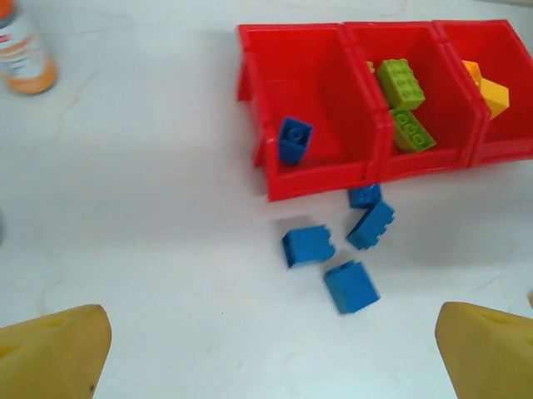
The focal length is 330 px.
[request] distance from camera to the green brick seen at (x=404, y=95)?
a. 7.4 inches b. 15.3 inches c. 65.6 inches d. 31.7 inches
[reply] b.
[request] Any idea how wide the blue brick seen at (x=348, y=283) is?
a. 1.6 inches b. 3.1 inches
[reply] a.
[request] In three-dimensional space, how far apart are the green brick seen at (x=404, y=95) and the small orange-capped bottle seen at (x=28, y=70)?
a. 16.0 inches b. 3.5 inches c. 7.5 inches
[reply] a.
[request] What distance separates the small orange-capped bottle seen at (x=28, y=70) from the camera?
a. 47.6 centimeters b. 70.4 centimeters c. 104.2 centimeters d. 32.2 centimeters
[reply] d.
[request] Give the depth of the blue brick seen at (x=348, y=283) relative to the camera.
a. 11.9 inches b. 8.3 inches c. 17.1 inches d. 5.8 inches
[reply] a.
